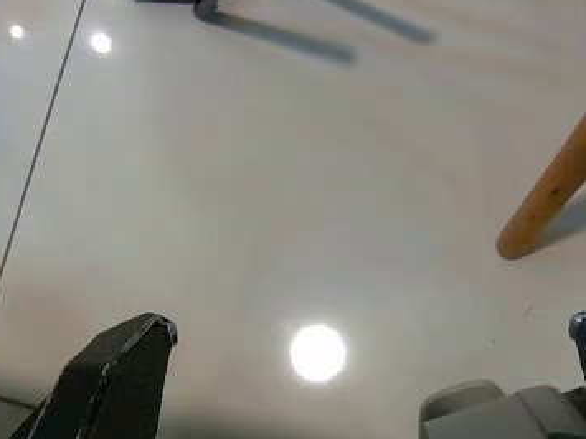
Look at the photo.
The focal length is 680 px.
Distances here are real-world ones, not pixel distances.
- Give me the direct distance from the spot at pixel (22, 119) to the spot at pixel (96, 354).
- 66.2 cm
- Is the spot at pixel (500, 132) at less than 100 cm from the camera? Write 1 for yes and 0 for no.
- 1
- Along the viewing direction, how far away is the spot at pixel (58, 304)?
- 63.9 cm
